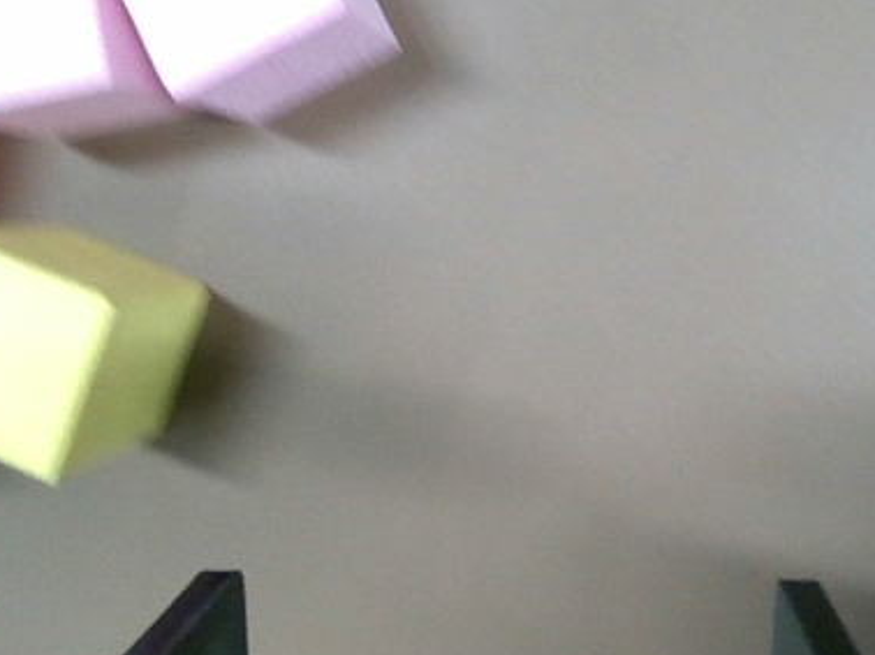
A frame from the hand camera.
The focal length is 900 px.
Quick check: if the gripper pushes 16 cm straight ahead, do the fingertips stop short of the yellow block seen at (42, 343)? Answer: Nope.
State which way the yellow block seen at (42, 343) must move sideways for it to be horizontally centred in the photo. Answer: Right.
What's the vertical direction in the image for the gripper to retreat from the yellow block seen at (42, 343)? Answer: Down.
